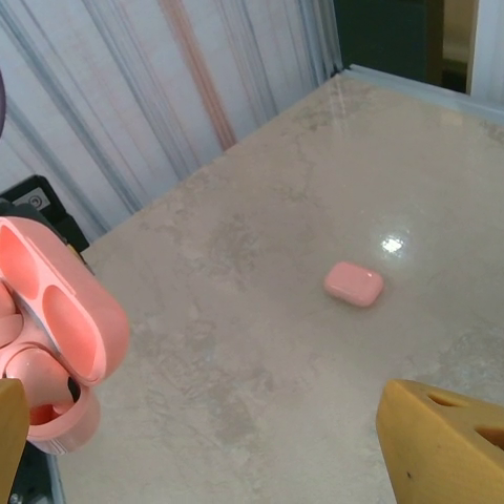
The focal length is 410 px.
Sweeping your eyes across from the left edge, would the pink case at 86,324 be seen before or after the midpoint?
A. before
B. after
A. before

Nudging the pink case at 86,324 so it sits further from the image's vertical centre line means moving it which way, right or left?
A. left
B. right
A. left

